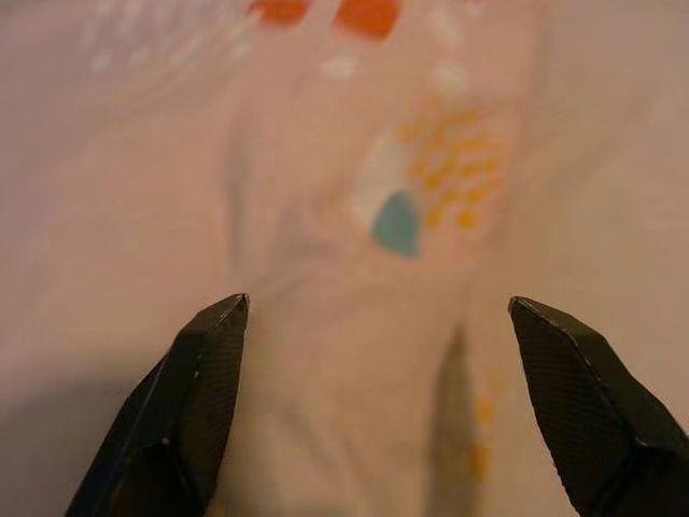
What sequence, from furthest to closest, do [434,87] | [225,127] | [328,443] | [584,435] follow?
[434,87] > [225,127] > [328,443] > [584,435]

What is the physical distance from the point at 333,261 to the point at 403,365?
1.38 inches

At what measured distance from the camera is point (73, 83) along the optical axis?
0.138 meters

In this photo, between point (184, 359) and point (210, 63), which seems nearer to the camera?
point (184, 359)

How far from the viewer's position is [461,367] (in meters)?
0.136

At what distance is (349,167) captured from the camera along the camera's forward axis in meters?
0.139

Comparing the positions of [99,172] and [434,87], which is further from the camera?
[434,87]

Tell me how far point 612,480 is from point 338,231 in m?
0.085

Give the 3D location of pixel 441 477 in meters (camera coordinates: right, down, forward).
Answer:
(0.028, 0.062, 0.122)

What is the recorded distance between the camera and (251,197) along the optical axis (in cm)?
12.6

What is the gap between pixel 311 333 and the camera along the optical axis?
0.373ft

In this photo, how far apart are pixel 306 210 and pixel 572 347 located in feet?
0.252

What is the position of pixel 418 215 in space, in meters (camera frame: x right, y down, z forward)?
(0.025, -0.013, 0.145)

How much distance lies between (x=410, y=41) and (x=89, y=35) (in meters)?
0.118

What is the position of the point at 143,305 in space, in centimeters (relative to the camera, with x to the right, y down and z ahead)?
(-4.8, 1.2, 10.5)

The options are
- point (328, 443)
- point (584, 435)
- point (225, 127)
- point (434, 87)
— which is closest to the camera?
point (584, 435)

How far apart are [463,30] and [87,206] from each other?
0.170 meters

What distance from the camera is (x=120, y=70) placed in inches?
5.60

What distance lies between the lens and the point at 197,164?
12.7 centimetres

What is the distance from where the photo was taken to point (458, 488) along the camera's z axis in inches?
5.02

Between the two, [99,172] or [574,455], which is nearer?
[574,455]

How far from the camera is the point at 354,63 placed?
0.159 metres

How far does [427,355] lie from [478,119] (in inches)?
4.16
